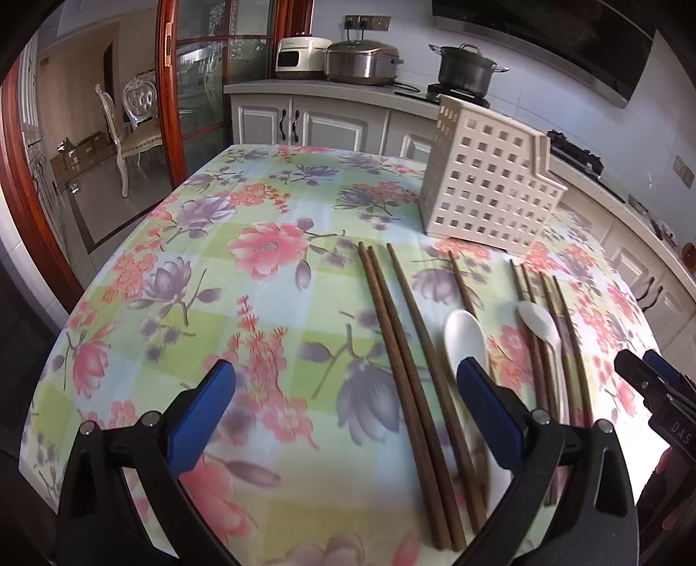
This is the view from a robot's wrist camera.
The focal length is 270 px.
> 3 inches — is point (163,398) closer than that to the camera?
No
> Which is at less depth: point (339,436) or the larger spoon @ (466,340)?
point (339,436)
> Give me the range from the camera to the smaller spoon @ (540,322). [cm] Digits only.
18.4
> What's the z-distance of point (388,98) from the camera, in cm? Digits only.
62.4
